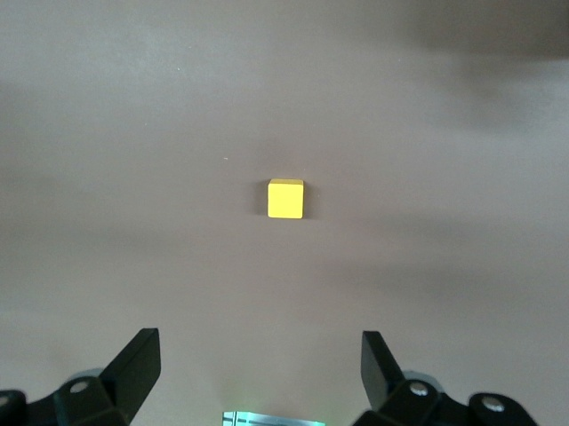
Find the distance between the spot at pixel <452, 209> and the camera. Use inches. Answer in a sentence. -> Measured from the camera, the spot at pixel <452, 209> is 21.1 inches away.
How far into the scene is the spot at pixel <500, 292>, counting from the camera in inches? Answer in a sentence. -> Measured from the camera, the spot at pixel <500, 292> is 22.4 inches away.
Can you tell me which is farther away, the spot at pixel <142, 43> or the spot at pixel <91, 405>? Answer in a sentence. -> From the camera's viewpoint, the farther of the spot at pixel <142, 43> and the spot at pixel <91, 405> is the spot at pixel <142, 43>.
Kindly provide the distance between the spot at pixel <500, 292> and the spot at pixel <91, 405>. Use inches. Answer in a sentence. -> The real-world distance between the spot at pixel <500, 292> and the spot at pixel <91, 405> is approximately 24.8 inches.
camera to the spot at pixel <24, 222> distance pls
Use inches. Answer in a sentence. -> Along the camera's viewing axis, the spot at pixel <24, 222> is 22.7 inches out.
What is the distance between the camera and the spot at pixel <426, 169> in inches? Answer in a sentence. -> The spot at pixel <426, 169> lies at roughly 20.6 inches from the camera.
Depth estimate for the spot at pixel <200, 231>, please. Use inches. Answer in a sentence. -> The range from the camera to the spot at pixel <200, 231> is 22.3 inches.
